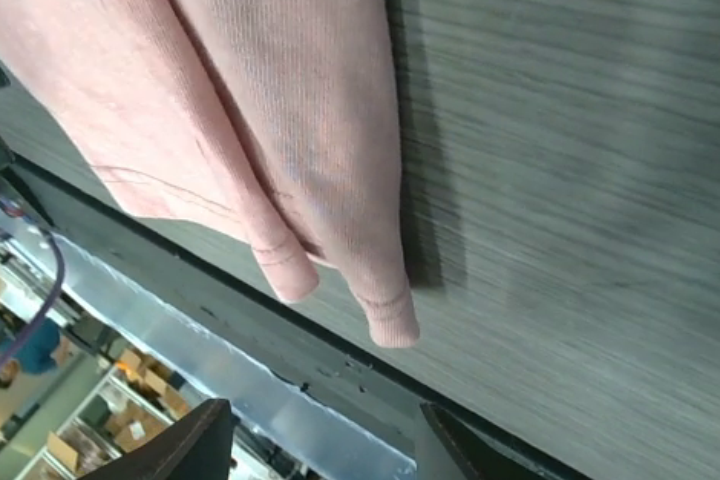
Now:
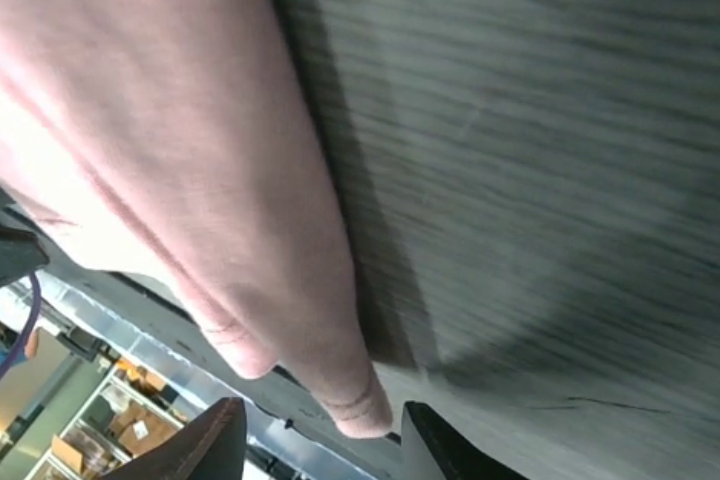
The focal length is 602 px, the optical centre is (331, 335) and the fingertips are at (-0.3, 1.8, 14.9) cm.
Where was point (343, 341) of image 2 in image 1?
[389, 236]
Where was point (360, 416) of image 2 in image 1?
[394, 318]
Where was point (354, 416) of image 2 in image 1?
[389, 317]
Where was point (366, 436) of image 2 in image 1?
[396, 345]
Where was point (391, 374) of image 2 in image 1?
[419, 297]
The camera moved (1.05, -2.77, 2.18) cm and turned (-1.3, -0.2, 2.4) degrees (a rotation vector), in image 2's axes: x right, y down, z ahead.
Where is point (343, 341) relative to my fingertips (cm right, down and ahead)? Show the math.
Match in image 1: (389, 236)
Lens distortion: small
Without the rotation = (389, 236) rotated by (1.3, 0.2, -2.4) degrees = (387, 219)
Shift in y = 219 - 341 = -122 px
Pixels from centre = 219 - 335 = -116 px
Depth = (focal length * move down - pixels from centre * move ahead) / shift = (602 * (-2.77) - (-116) * 2.18) / (-122) = (-1667.54 - (-252.88)) / (-122) = -1414.66 / (-122) = 11.6 cm
Right of the camera = (x - centre x) * depth / focal length = (343 - 331) * 11.6 / 602 = 0.2 cm
Down from the camera = (y - centre y) * depth / focal length = (341 - 335) * 11.6 / 602 = 0.1 cm
Offset = (right, down, depth) - fingertips = (0.2, 0.1, 11.6) - (-0.3, 1.8, 14.9) = (0.5, -1.7, -3.3) cm
Is that point where the fingertips would close? no
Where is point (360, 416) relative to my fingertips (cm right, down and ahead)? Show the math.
Match in image 1: (394, 318)
Lens distortion: small
Without the rotation = (394, 318) rotated by (1.3, 0.2, -2.4) degrees = (395, 302)
Shift in y = 302 - 416 = -114 px
Pixels from centre = 302 - 335 = -33 px
Depth = (focal length * move down - pixels from centre * move ahead) / shift = (602 * (-2.77) - (-33) * 2.18) / (-114) = (-1667.54 - (-71.94)) / (-114) = -1595.6 / (-114) = 14.0 cm
Right of the camera = (x - centre x) * depth / focal length = (360 - 331) * 14.0 / 602 = 0.7 cm
Down from the camera = (y - centre y) * depth / focal length = (416 - 335) * 14.0 / 602 = 1.9 cm
Offset = (right, down, depth) - fingertips = (0.7, 1.9, 14.0) - (-0.3, 1.8, 14.9) = (1.0, 0.1, -0.9) cm
Is that point where the fingertips would close? yes
